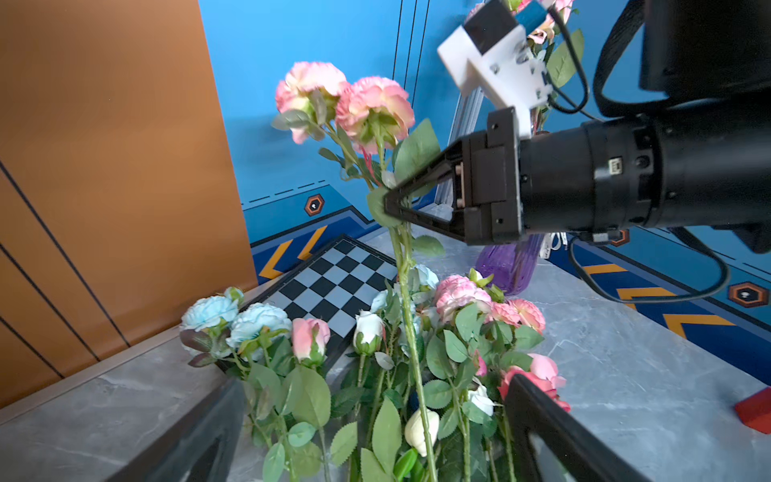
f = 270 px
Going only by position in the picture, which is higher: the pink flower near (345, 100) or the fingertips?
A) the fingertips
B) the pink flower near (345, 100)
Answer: B
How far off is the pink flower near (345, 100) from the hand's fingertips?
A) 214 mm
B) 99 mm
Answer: A
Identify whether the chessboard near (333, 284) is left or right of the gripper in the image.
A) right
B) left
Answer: B
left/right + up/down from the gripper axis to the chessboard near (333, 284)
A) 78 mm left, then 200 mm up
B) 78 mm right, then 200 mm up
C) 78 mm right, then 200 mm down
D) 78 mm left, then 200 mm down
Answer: D
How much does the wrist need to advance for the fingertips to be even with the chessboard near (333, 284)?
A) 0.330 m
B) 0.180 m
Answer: A
